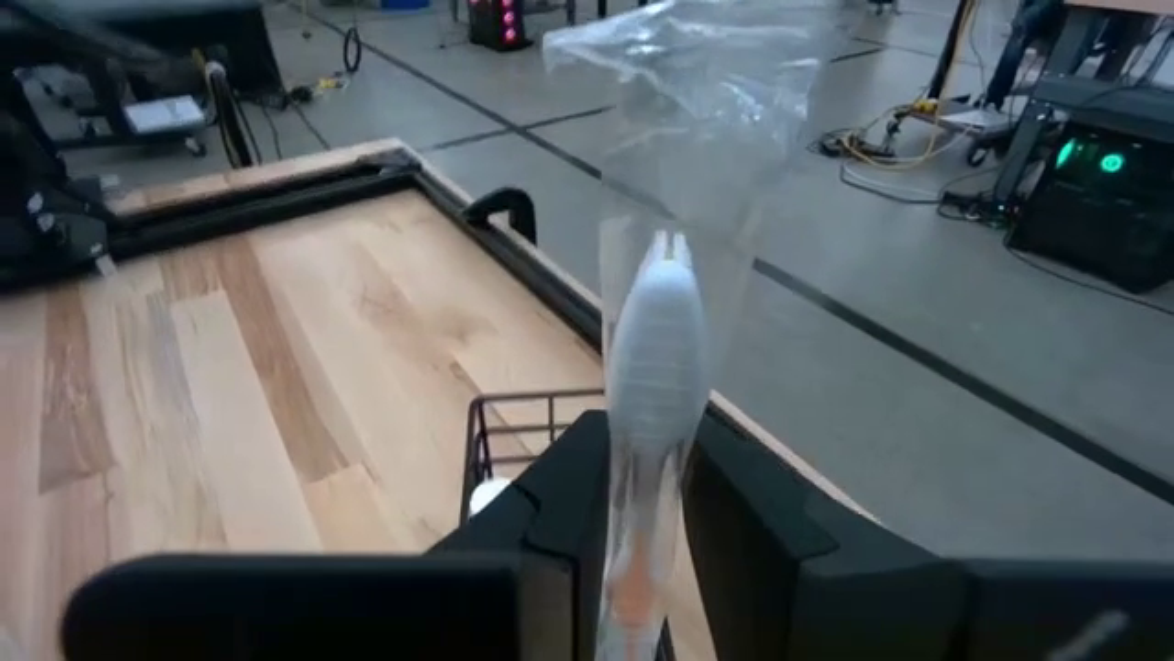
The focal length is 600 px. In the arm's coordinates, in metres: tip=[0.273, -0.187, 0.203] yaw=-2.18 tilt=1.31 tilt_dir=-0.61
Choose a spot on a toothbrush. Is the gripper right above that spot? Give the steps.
Toothbrush: at (657, 375)
Spot straight below the gripper: below the image
Offset right in the image ≈ 0.000 m
Offset up in the image ≈ -0.012 m, after correcting for the viewing angle (in raw pixels, the point is above the landing spot)
Image right, in the arm's axes = (cos(yaw), sin(yaw)) = (cos(-2.18), sin(-2.18)) = (-0.572, -0.820)
Image up, in the arm's axes = (-sin(yaw), cos(yaw)) = (0.820, -0.572)
Move = offset right × image right + offset up × image up = 0.000 × (-0.572, -0.820) + (-0.012) × (0.820, -0.572) = (-0.010, 0.007) m
Goal = tip + move = (0.273, -0.187) + (-0.010, 0.007) = (0.263, -0.180) m
Length of the move = √((-0.010)² + 0.007²) = 0.012 m
Lined up (within 0.02 m)? 0.012 < 0.02, so yes
